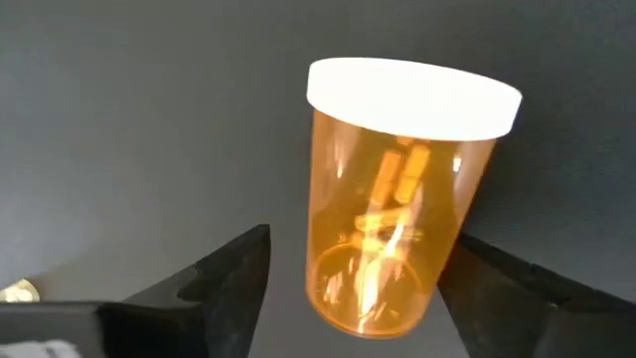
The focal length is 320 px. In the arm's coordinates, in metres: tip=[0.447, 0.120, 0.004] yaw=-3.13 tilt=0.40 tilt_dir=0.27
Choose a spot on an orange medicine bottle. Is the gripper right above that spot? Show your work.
Orange medicine bottle: at (397, 199)
Going straight down, the gripper lands at: (350, 235)
Offset right in the image ≈ 0.017 m
Offset up in the image ≈ 0.030 m
Image right, in the arm's axes = (cos(yaw), sin(yaw)) = (cos(-3.13), sin(-3.13)) = (-1.000, -0.012)
Image up, in the arm's axes = (-sin(yaw), cos(yaw)) = (0.012, -1.000)
Move = offset right × image right + offset up × image up = 0.017 × (-1.000, -0.012) + 0.030 × (0.012, -1.000) = (-0.017, -0.030) m
New position = tip + move = (0.447, 0.120) + (-0.017, -0.030) = (0.430, 0.090) m
Length of the move = √((-0.017)² + (-0.030)²) = 0.034 m
Lined up (within 0.02 m)? 0.034 ≥ 0.02, so no
